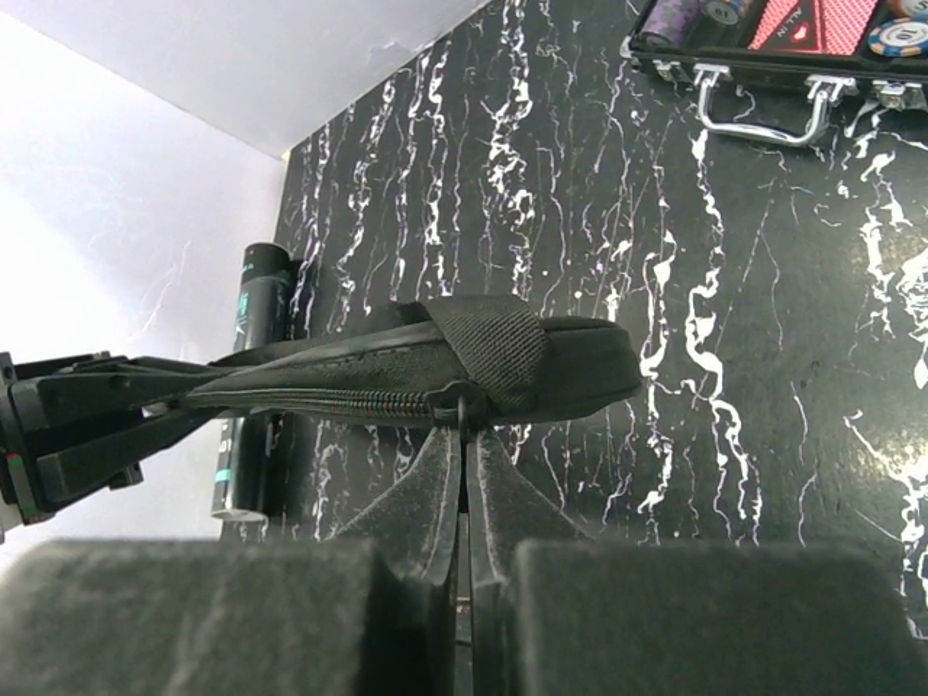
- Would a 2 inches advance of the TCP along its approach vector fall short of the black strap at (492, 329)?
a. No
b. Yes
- a
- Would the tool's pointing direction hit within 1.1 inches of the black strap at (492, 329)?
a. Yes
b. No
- a
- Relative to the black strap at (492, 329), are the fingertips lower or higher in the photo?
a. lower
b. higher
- a
